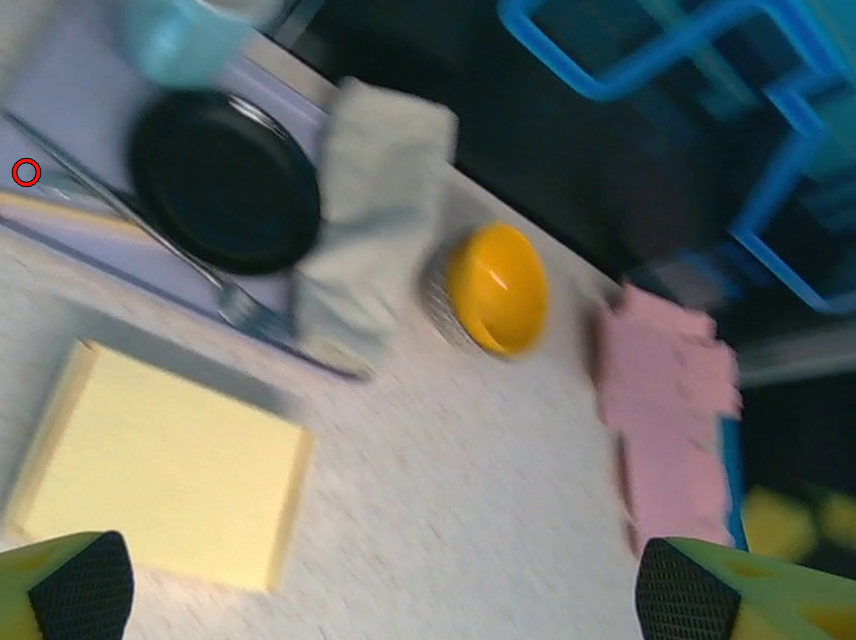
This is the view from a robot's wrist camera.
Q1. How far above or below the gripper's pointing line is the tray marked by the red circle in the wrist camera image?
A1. 5 millimeters up

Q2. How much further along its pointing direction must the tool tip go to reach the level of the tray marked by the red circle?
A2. 296 millimeters

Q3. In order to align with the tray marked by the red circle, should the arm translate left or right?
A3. left

